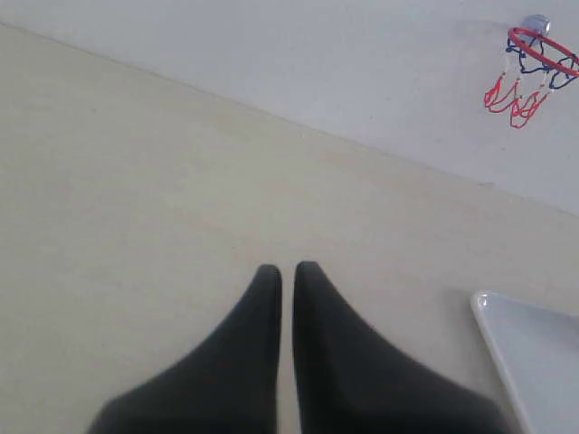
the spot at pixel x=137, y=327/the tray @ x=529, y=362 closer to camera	The spot at pixel x=137, y=327.
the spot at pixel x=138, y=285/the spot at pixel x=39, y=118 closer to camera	The spot at pixel x=138, y=285.
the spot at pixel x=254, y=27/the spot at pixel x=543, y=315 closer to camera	The spot at pixel x=543, y=315.
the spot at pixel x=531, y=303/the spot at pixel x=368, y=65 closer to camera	The spot at pixel x=531, y=303.
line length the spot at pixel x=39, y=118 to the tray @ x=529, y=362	54.2 centimetres.
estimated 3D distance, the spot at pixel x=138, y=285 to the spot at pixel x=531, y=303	41.2 centimetres.
